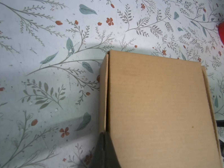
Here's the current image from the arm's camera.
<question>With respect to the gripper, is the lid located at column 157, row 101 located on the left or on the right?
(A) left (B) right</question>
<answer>B</answer>
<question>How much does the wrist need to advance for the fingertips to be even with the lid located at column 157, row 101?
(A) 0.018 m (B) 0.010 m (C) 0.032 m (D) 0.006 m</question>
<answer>C</answer>
